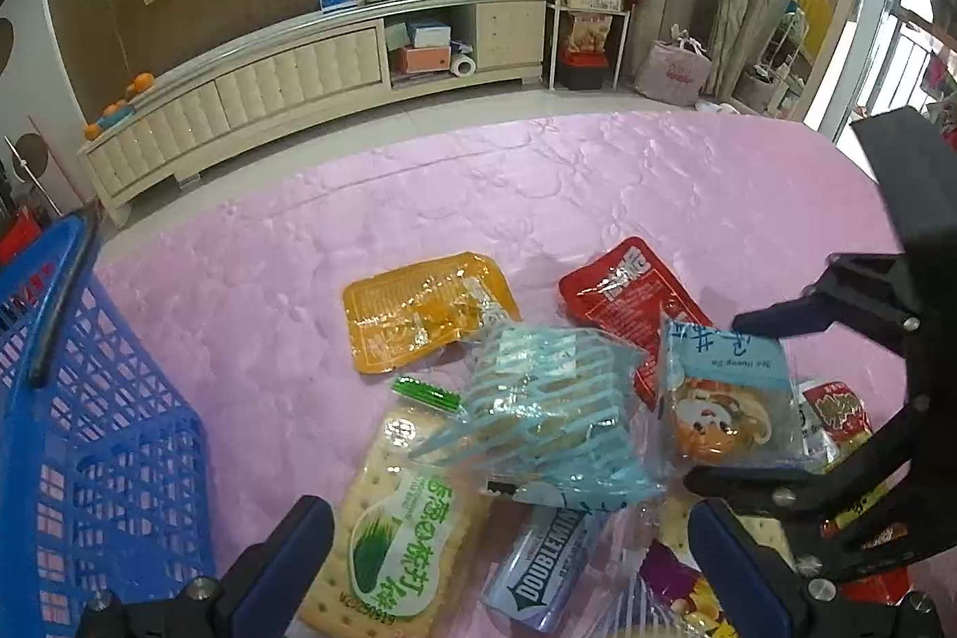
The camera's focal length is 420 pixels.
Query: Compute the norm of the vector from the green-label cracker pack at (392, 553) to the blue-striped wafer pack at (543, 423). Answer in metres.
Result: 0.076
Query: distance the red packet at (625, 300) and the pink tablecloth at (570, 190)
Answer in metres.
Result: 0.111
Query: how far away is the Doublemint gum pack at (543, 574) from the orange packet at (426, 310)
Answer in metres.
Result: 0.140
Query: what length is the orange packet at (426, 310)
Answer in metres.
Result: 0.089
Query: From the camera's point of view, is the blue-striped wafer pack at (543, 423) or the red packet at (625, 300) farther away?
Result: red packet
